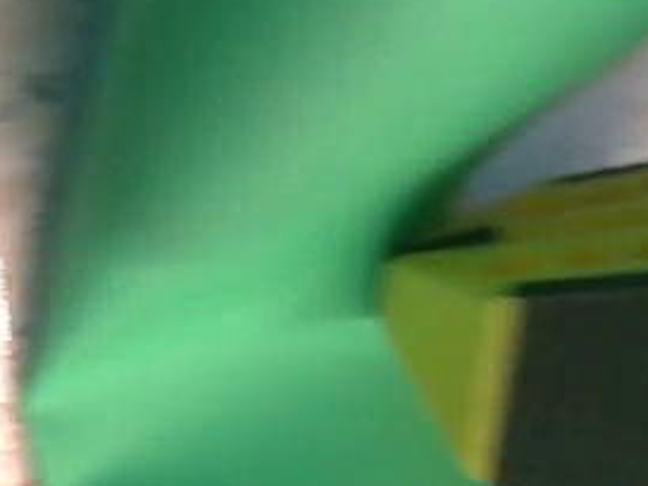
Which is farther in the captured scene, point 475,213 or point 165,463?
point 475,213

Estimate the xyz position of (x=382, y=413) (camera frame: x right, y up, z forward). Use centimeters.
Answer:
(1.1, -3.3, 18.5)

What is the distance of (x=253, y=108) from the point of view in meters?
0.12

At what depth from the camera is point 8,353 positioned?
0.13 metres

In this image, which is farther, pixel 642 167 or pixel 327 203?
pixel 642 167

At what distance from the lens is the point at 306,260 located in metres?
0.15

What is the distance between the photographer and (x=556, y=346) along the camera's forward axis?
144mm

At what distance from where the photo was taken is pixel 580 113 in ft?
0.70

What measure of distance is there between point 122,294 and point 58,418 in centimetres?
2.2

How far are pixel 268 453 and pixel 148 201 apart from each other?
64mm

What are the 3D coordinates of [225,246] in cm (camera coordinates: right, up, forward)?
(-1.5, -0.1, 13.8)

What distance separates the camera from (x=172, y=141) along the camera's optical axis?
0.403ft

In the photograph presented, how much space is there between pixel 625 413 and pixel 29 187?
0.09 meters

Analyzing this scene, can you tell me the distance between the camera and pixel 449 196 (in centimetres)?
17.2

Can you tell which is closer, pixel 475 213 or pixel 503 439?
pixel 503 439

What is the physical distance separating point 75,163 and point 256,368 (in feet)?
0.18

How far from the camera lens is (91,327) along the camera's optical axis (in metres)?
0.13
